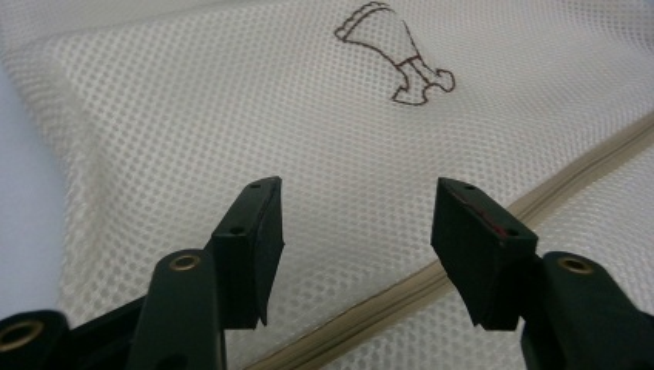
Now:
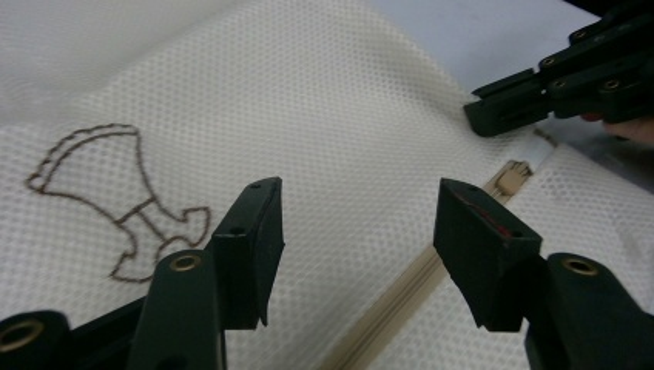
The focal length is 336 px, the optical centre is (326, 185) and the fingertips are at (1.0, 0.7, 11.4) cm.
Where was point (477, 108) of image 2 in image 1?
out of view
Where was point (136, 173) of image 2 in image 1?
[405, 38]
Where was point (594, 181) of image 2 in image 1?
out of view
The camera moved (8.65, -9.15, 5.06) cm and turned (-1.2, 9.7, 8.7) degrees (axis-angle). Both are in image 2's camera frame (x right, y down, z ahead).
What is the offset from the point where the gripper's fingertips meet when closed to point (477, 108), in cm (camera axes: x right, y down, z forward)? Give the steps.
In image 1: out of view, so can't triangulate
Depth ≈ 19.1 cm
Right of the camera = (x - centre x) * depth / focal length = (477 - 326) * 19.1 / 336 = 8.6 cm
Down from the camera = (y - centre y) * depth / focal length = (108 - 185) * 19.1 / 336 = -4.4 cm
From the fingertips = (right, down, depth) - fingertips = (8.6, -4.4, 19.1) - (1.0, 0.7, 11.4) = (7.6, -5.1, 7.7) cm
Would the fingertips close on that exact spot? no
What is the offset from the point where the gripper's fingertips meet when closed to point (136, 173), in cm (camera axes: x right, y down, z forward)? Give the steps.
In image 1: (405, 38)
Lens distortion: small
Without the rotation = (405, 38) rotated by (1.2, -9.7, -8.7) degrees = (324, 27)
Parallax in x = 324 - 136 = 188 px
Pixels from centre = 324 - 326 = -2 px
Depth = (focal length * move right - pixels from centre * move ahead) / parallax = (336 * 8.65 - (-2) * 5.06) / 188 = (2906.4 - (-10.12)) / 188 = 2916.52 / 188 = 15.5 cm
Right of the camera = (x - centre x) * depth / focal length = (136 - 326) * 15.5 / 336 = -8.8 cm
Down from the camera = (y - centre y) * depth / focal length = (173 - 185) * 15.5 / 336 = -0.6 cm
From the fingertips = (right, down, depth) - fingertips = (-8.8, -0.6, 15.5) - (1.0, 0.7, 11.4) = (-9.8, -1.3, 4.1) cm
Would the fingertips close on that exact spot? no
